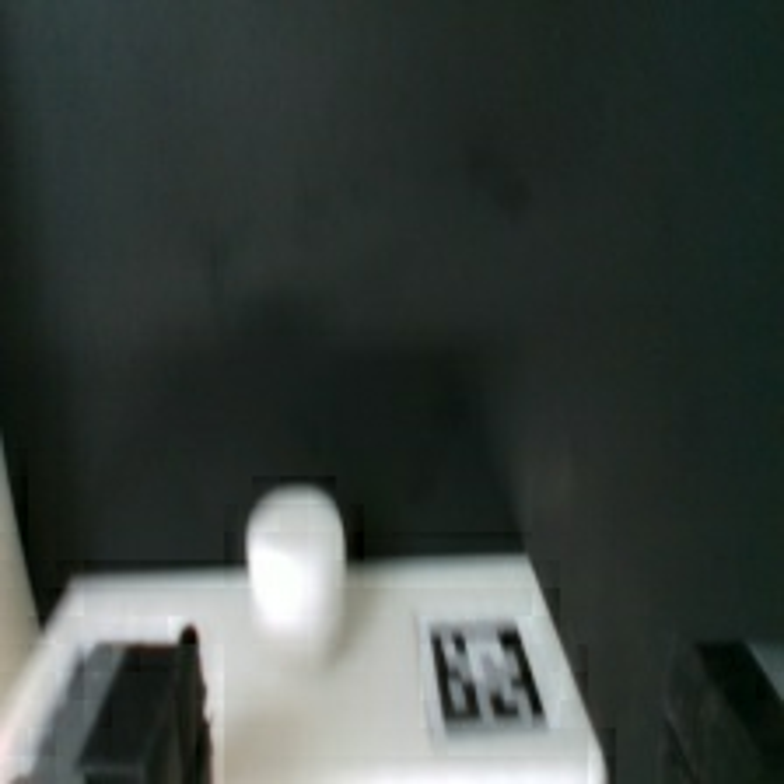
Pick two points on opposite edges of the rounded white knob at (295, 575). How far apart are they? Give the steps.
Actual size: about 1.8 cm
Edge pixels: (250, 575), (341, 575)
Size in the image = 341 - 250 = 91 px
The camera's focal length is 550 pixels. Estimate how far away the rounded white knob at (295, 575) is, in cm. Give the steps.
Depth = focal length * actual size / size in the image = 550 * 1.8 / 91 = 10.9 cm
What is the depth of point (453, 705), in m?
0.109
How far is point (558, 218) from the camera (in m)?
0.126
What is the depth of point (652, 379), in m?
0.135
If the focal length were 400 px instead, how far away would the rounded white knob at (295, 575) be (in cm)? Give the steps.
Depth = focal length * actual size / size in the image = 400 * 1.8 / 91 = 7.9 cm
